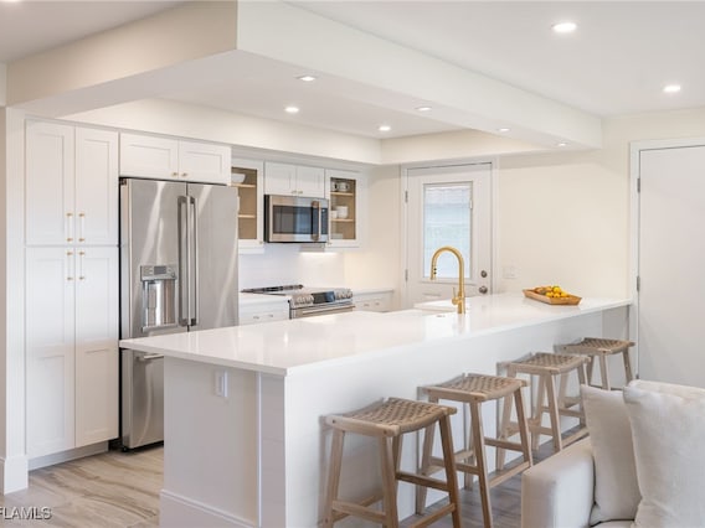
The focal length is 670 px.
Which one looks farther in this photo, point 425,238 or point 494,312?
point 425,238

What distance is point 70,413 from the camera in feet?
13.5

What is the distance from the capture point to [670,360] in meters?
5.10

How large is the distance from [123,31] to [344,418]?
1.96 m

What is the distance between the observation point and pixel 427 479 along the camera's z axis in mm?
2822

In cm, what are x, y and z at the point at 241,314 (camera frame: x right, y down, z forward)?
(-83, 38, 505)

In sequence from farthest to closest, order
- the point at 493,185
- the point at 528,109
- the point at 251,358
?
the point at 493,185 → the point at 528,109 → the point at 251,358

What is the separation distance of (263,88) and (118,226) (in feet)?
4.19

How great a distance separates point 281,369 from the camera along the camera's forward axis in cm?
240

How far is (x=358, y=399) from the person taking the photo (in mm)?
3008

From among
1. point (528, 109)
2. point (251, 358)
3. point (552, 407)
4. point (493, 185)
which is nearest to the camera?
point (251, 358)

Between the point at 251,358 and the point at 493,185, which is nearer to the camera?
the point at 251,358

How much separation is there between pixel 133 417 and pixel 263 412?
198 centimetres

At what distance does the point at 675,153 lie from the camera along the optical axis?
5.01 metres

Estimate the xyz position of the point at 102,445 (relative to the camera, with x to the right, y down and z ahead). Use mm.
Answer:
(-1615, 1175, 4360)

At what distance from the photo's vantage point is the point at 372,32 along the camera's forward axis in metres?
3.14

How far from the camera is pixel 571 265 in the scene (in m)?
5.52

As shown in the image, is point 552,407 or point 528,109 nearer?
point 552,407

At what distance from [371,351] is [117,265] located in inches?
88.7

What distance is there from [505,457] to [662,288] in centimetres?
208

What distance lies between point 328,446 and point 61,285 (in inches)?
84.1

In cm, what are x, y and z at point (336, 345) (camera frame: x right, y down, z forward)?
(-7, 35, 289)

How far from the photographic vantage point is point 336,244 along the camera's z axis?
6.45 metres
